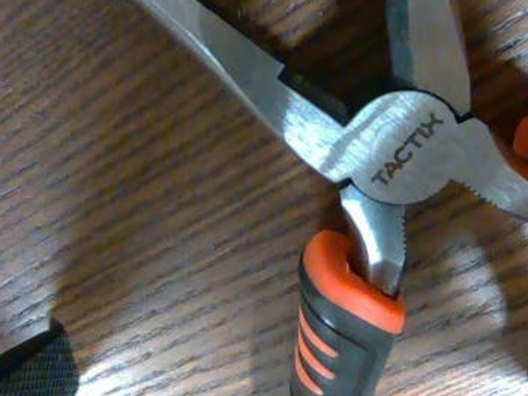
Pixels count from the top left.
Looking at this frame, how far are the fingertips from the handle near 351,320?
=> 27 mm
